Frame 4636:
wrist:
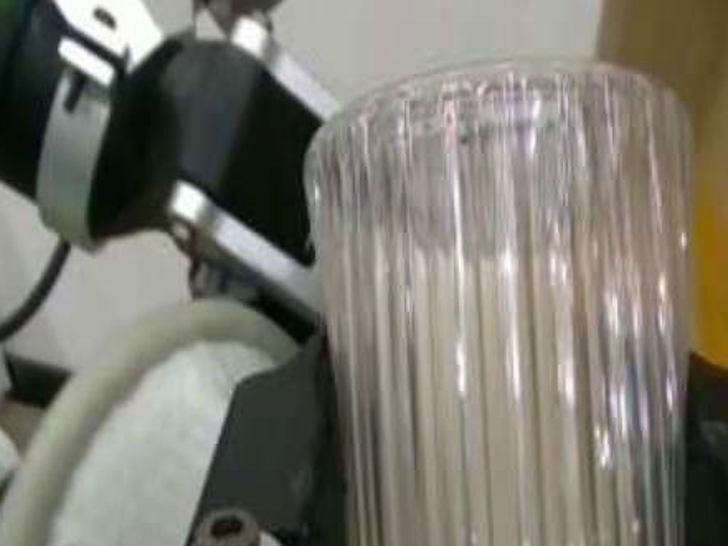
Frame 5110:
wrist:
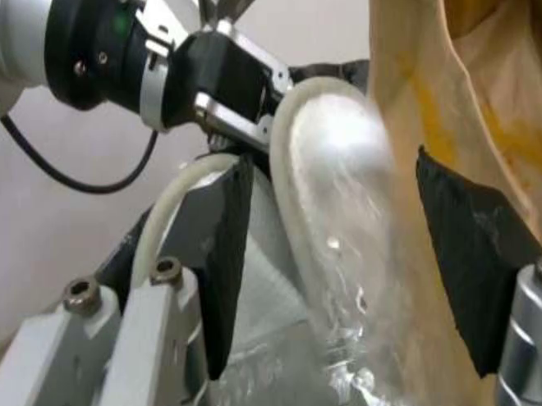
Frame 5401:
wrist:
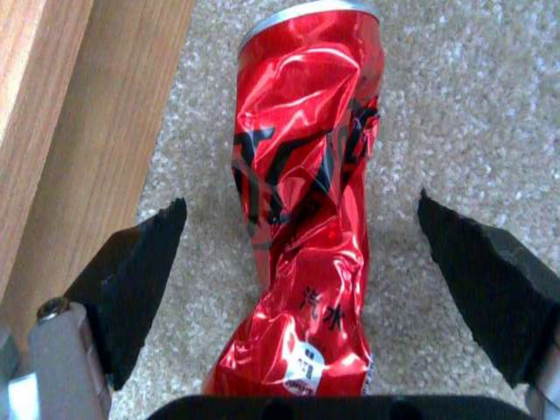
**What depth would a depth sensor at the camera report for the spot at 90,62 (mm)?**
119 mm

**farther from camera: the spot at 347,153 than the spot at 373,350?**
no

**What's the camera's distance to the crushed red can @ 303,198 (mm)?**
95 mm

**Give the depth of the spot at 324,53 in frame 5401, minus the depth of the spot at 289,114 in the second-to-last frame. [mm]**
-120 mm

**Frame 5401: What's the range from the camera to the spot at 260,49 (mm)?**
95 mm

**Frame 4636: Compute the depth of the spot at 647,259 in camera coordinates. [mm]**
104 mm

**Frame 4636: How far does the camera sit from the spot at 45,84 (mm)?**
211 mm

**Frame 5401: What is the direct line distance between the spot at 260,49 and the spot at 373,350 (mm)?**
100 mm

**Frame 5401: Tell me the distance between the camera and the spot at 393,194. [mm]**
127 mm

